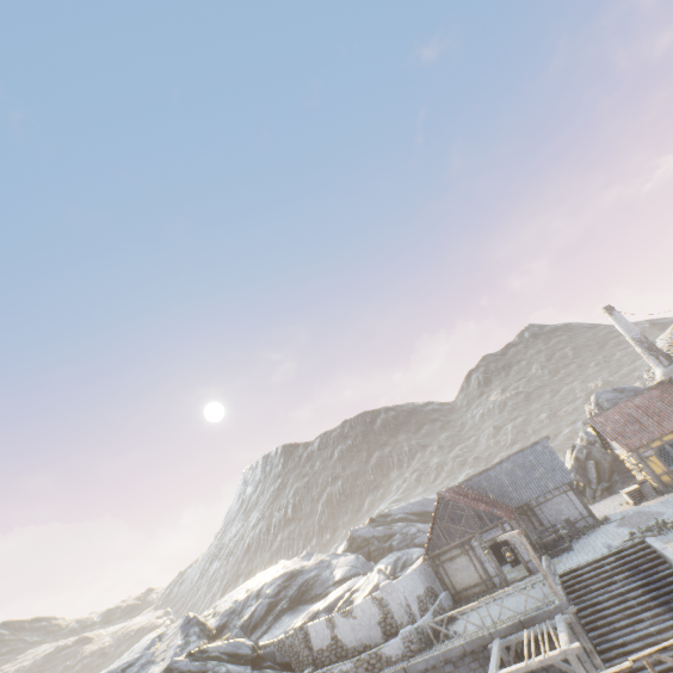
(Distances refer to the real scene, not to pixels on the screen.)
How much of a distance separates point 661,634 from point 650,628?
378 millimetres

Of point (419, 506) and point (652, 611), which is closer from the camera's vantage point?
point (652, 611)

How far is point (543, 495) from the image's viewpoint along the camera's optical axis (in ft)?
87.6

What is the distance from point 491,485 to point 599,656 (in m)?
13.7

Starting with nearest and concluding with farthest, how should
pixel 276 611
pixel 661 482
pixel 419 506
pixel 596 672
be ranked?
pixel 596 672 < pixel 661 482 < pixel 276 611 < pixel 419 506

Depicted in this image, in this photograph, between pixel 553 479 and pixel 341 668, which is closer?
pixel 341 668

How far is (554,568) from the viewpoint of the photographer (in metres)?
20.1

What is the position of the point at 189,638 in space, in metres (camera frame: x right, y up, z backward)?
(-10.15, -20.85, -24.75)

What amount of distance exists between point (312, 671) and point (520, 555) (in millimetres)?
13325

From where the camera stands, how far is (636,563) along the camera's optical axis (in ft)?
58.9

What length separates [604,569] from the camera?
18540 millimetres

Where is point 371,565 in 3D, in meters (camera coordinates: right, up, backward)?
(3.30, -22.09, -35.84)

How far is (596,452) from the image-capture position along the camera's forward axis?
113ft

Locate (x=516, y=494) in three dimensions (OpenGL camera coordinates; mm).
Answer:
(12708, -11388, -27332)

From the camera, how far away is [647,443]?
2543 centimetres

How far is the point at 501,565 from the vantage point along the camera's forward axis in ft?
88.6

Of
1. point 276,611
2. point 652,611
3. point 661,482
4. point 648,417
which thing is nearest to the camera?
point 652,611

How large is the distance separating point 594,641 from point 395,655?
879 centimetres

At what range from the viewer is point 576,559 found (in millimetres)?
20619

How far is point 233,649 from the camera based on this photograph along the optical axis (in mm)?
21292

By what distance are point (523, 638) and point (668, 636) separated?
5.39 meters

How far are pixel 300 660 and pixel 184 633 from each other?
9977 mm
